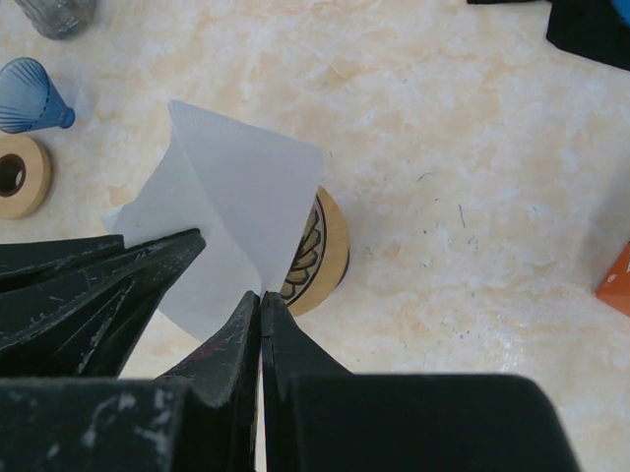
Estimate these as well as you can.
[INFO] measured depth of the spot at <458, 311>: 0.436 metres.
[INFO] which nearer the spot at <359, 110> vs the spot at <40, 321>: The spot at <40, 321>.
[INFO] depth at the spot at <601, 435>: 0.401 metres.
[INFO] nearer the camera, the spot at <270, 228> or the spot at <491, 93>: The spot at <270, 228>.
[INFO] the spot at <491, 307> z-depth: 0.431 metres.
